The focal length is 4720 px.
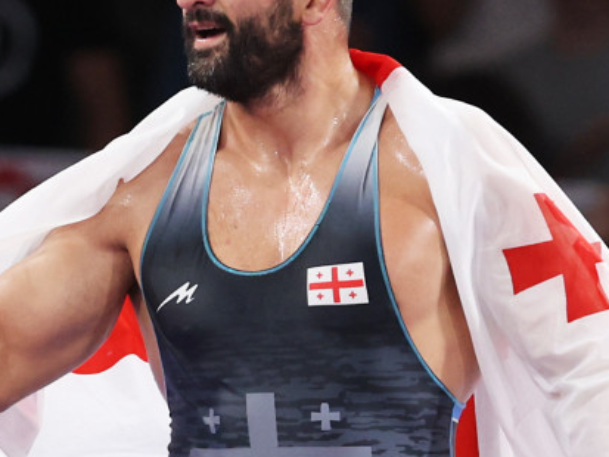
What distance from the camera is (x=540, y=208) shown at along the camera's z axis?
7.71 m

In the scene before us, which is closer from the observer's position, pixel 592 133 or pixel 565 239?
pixel 565 239

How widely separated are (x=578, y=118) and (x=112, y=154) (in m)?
9.15

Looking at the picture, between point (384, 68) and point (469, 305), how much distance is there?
2.12 ft

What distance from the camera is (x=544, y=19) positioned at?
18.1m

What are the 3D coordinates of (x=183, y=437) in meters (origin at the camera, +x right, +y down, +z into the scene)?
(-0.20, 0.35, 7.82)

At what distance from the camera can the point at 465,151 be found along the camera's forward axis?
7757 mm

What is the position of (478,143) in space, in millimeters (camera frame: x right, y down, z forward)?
(287, -140, 7781)

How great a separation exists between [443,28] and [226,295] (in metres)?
10.5

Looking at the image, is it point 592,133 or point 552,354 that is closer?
point 552,354

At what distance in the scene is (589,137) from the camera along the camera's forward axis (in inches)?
669

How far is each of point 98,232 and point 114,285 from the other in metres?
0.10

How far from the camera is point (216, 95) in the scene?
7855 millimetres

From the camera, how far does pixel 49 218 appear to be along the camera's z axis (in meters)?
8.16

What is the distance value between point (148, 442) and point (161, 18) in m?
9.61

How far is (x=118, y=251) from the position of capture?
8105 mm

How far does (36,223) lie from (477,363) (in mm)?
835

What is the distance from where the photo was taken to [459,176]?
25.4 feet

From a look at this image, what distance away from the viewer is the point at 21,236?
26.9 feet

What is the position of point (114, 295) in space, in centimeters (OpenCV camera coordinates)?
(-33, 12, 813)

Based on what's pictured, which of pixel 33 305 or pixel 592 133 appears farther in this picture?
pixel 592 133
